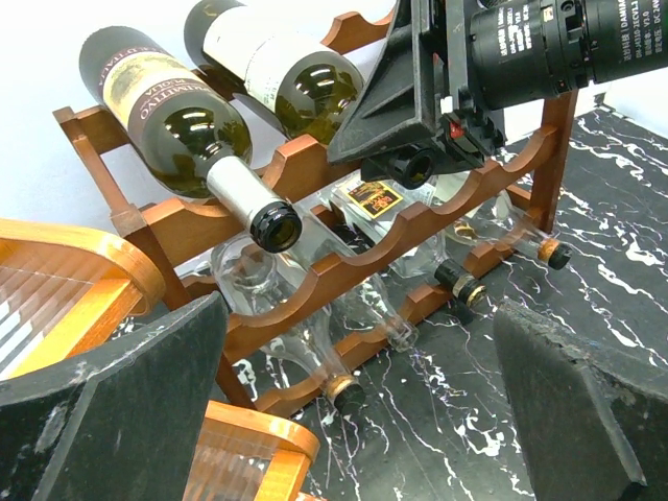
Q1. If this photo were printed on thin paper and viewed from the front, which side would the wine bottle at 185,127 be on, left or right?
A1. left

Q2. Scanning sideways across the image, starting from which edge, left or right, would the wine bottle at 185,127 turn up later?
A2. right

